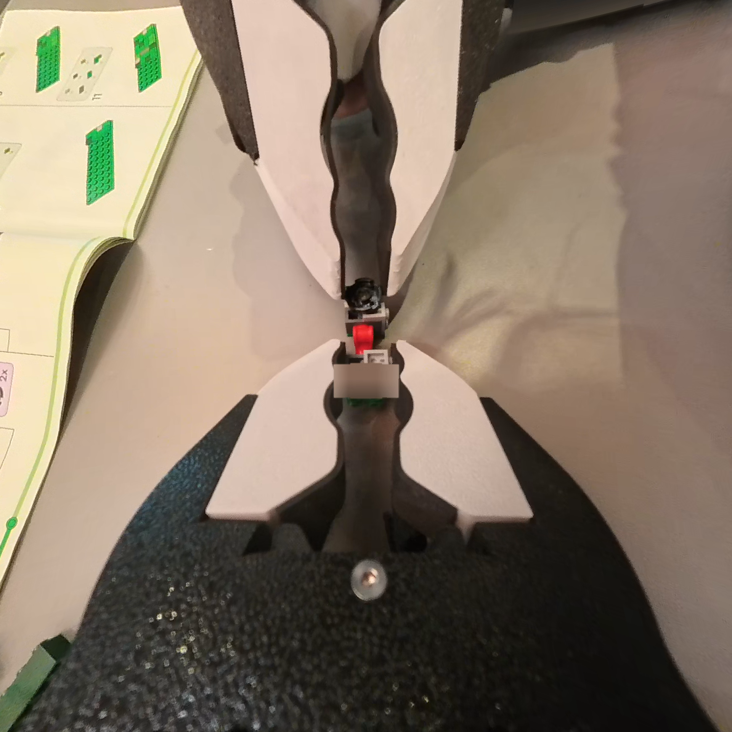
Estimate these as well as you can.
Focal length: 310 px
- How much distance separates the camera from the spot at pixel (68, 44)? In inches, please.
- It's 9.0 in away.
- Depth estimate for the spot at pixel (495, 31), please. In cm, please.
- Approximately 9.5 cm.
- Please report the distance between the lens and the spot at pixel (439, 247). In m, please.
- Around 0.162 m.
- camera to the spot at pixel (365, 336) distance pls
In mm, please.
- About 127 mm.
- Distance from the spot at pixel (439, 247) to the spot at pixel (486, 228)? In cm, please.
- My estimate is 2.7 cm.
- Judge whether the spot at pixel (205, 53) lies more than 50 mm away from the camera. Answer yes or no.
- Yes
